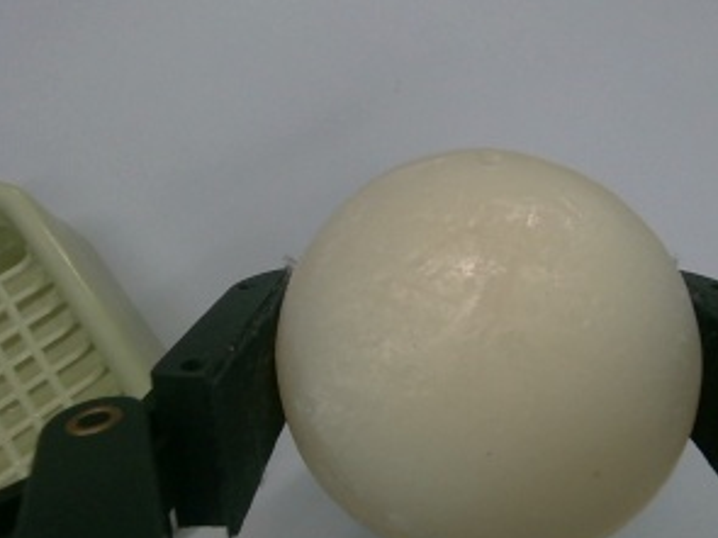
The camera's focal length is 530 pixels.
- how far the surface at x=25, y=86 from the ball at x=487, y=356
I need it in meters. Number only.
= 0.255
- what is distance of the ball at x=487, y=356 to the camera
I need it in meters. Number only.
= 0.066
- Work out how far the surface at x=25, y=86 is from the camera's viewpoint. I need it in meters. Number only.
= 0.244
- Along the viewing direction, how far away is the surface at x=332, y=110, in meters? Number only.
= 0.226
